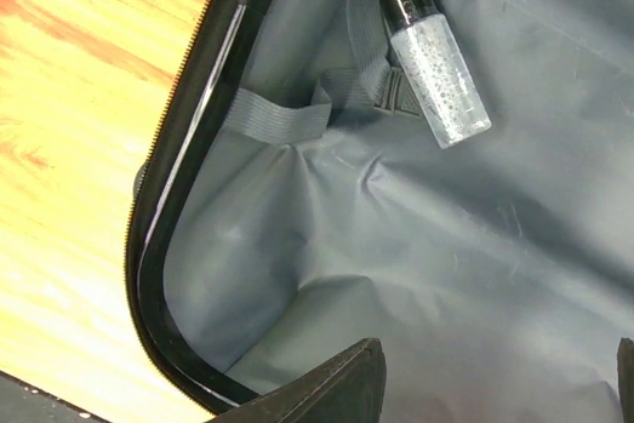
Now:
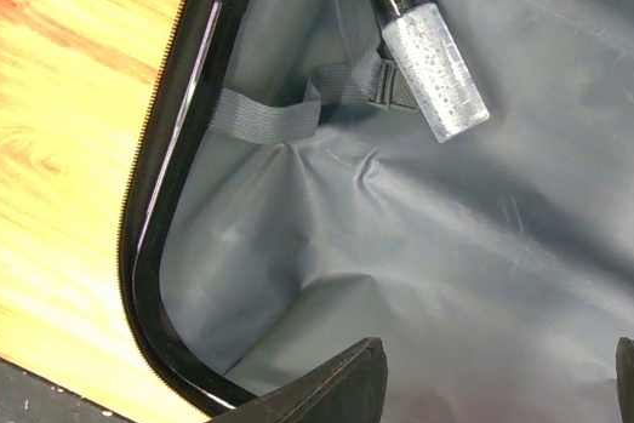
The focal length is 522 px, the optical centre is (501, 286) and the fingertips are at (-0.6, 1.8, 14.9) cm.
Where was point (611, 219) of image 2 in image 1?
[605, 228]
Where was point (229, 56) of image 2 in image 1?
[247, 57]
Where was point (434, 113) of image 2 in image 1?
[438, 119]
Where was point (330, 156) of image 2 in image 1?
[335, 159]
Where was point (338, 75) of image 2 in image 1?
[344, 80]
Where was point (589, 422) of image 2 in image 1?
out of view
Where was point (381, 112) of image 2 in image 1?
[385, 117]
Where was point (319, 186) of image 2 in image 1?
[322, 187]
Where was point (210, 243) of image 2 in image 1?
[214, 240]
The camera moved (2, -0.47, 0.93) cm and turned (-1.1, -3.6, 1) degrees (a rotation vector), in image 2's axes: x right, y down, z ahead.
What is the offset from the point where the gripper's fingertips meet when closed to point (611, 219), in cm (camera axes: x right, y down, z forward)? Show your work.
Same point in image 1: (605, 228)
Lens distortion: small
Corrected for the turn = (605, 228) rotated by (1.1, 3.6, -1) degrees = (639, 215)
Disparity in x = 639 - 611 = 28 px
Pixels from centre = 639 - 501 = 138 px
Depth = (focal length * move right - pixels from centre * move ahead) / disparity = (522 * 2 - 138 * 0.93) / 28 = (1044 - 128.34) / 28 = 915.66 / 28 = 32.7 cm
Right of the camera = (x - centre x) * depth / focal length = (611 - 501) * 32.7 / 522 = 6.9 cm
Down from the camera = (y - centre y) * depth / focal length = (219 - 286) * 32.7 / 522 = -4.2 cm
From the fingertips = (right, down, depth) - fingertips = (6.9, -4.2, 32.7) - (-0.6, 1.8, 14.9) = (7.5, -6.0, 17.8) cm
Would the fingertips close on that exact spot? no
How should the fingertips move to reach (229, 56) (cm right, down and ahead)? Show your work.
Same point in image 1: (247, 57)
Lens distortion: small
Corrected for the turn = (247, 57) rotated by (1.1, 3.6, -1) degrees = (281, 56)
Disparity in x = 281 - 229 = 52 px
Pixels from centre = 281 - 501 = -220 px
Depth = (focal length * move right - pixels from centre * move ahead) / disparity = (522 * 2 - (-220) * 0.93) / 52 = (1044 - (-204.6)) / 52 = 1248.6 / 52 = 24.0 cm
Right of the camera ~ -12.7 cm
Down from the camera ~ -10.7 cm
From the fingertips = (right, down, depth) - fingertips = (-12.7, -10.7, 24.0) - (-0.6, 1.8, 14.9) = (-12.1, -12.5, 9.1) cm
Would the fingertips close on that exact spot? no
